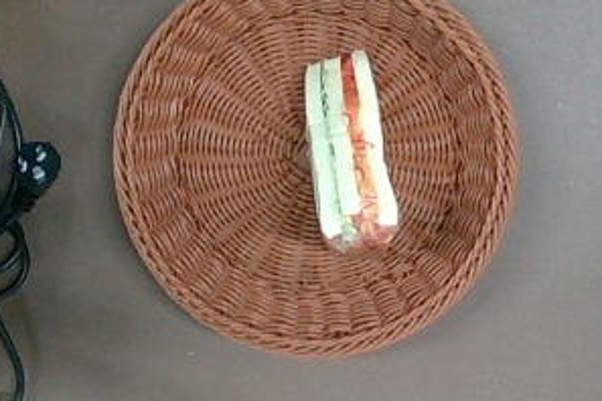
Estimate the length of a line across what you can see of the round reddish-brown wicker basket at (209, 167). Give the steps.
Actual size ≈ 29.1 cm
Edges: (114, 155), (517, 155)
Apparent size = 517 - 114 = 403 px
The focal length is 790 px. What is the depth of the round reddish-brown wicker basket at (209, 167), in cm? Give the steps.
Depth = focal length · actual size / apparent size = 790 · 29.1 / 403 = 57.0 cm
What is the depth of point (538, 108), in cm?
60.8
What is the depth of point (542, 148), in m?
0.614
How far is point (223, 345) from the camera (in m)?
0.649
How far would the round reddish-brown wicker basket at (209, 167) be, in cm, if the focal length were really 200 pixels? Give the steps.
Depth = focal length · actual size / apparent size = 200 · 29.1 / 403 = 14.4 cm
